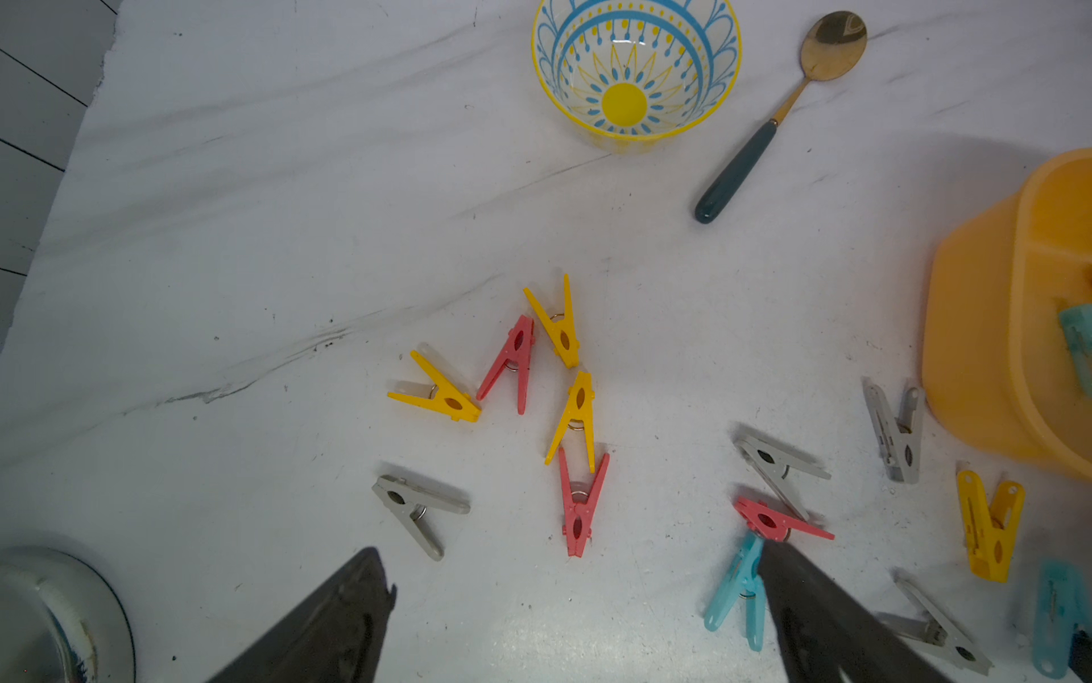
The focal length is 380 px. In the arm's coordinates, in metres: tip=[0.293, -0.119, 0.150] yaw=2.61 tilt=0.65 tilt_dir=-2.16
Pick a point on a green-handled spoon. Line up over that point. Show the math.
Green-handled spoon: pixel (769, 123)
Going straight down, the gripper lands at: (549, 475)
Error right in the image ≈ 0.148 m
Error up in the image ≈ 0.216 m
Image right, in the arm's axes = (cos(yaw), sin(yaw)) = (cos(2.61), sin(2.61)) = (-0.862, 0.507)
Image up, in the arm's axes = (-sin(yaw), cos(yaw)) = (-0.507, -0.862)
Move = error right × image right + error up × image up = 0.148 × (-0.862, 0.507) + 0.216 × (-0.507, -0.862) = (-0.237, -0.111) m
New position = tip + move = (0.293, -0.119) + (-0.237, -0.111) = (0.056, -0.230) m
Distance to move = √((-0.237)² + (-0.111)²) = 0.262 m
Lined up already (within 0.02 m)? 0.262 ≥ 0.02, so no
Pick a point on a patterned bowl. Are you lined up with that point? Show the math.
Patterned bowl: pixel (635, 72)
Going straight down, the gripper lands at: (549, 475)
Error right in the image ≈ 0.058 m
Error up in the image ≈ 0.251 m
Image right, in the arm's axes = (cos(yaw), sin(yaw)) = (cos(2.61), sin(2.61)) = (-0.862, 0.507)
Image up, in the arm's axes = (-sin(yaw), cos(yaw)) = (-0.507, -0.862)
Move = error right × image right + error up × image up = 0.058 × (-0.862, 0.507) + 0.251 × (-0.507, -0.862) = (-0.177, -0.187) m
New position = tip + move = (0.293, -0.119) + (-0.177, -0.187) = (0.116, -0.306) m
Distance to move = √((-0.177)² + (-0.187)²) = 0.257 m
Lined up (within 0.02 m)? 0.257 ≥ 0.02, so no
